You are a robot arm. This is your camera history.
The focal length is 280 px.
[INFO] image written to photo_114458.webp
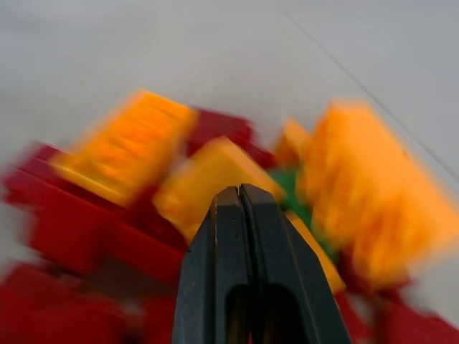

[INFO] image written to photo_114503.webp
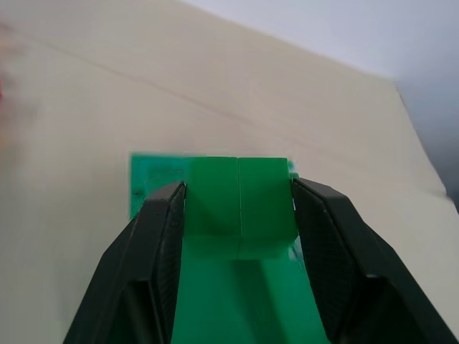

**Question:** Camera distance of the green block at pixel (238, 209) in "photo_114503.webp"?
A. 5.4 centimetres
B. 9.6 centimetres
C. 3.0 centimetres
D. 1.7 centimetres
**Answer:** B. 9.6 centimetres

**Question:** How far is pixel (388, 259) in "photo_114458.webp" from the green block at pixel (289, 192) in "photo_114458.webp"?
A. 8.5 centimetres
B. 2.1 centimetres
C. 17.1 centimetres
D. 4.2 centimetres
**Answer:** D. 4.2 centimetres

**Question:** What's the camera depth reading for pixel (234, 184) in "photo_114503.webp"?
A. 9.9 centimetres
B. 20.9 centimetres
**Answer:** A. 9.9 centimetres

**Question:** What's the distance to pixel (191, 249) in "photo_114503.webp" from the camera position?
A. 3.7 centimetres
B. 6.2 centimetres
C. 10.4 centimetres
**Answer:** C. 10.4 centimetres

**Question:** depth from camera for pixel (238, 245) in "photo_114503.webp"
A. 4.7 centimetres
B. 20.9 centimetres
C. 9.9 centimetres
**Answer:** C. 9.9 centimetres

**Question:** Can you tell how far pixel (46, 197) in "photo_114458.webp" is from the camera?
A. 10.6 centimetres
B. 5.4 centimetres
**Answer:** A. 10.6 centimetres

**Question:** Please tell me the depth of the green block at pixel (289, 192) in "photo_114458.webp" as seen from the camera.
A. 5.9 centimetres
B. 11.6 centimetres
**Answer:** B. 11.6 centimetres

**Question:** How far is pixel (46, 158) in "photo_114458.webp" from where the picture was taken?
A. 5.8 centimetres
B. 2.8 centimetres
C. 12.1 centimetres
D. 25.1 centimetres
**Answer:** C. 12.1 centimetres

